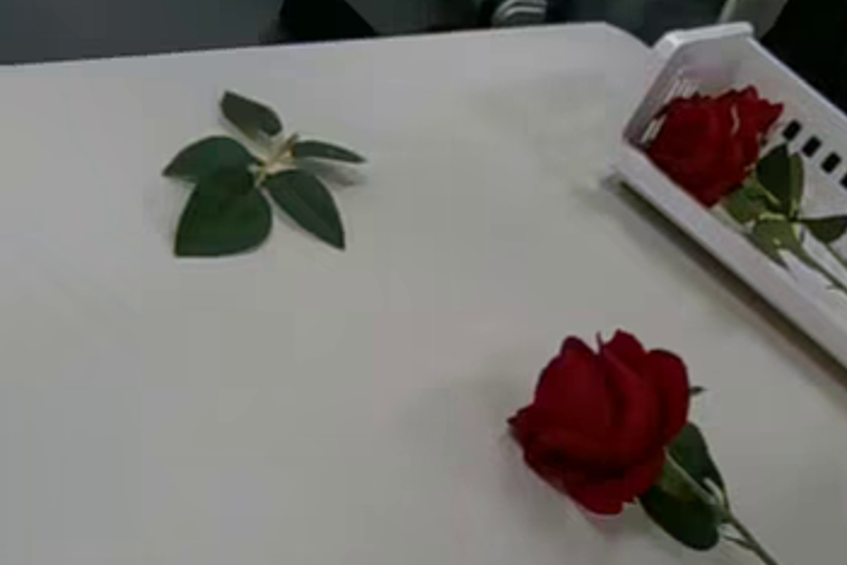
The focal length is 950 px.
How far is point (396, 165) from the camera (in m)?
0.609
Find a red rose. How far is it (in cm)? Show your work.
Pixel: (604, 426)
Edges: (558, 487), (649, 351)
Size in pixels = sqrt((649 - 558)**2 + (487 - 351)**2) = 164 px
True size ~ 8.2 cm
Distance = focal length * true size / size in pixels = 950 * 8.2 / 164 = 47.5 cm
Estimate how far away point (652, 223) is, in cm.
77.1
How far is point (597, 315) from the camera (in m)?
0.616
